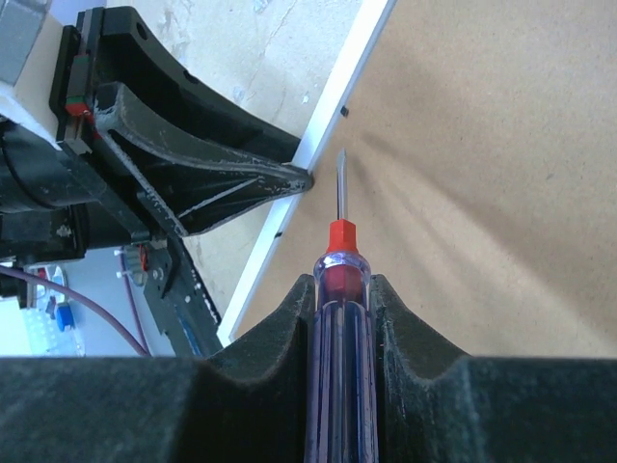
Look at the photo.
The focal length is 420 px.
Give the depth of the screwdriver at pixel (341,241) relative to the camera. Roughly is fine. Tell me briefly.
Looks like 158 mm.
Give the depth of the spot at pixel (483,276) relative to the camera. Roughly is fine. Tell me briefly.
Looks like 180 mm.
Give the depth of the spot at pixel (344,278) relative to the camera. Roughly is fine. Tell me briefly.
Looks like 138 mm.
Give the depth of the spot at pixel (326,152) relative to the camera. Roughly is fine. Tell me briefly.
Looks like 253 mm.
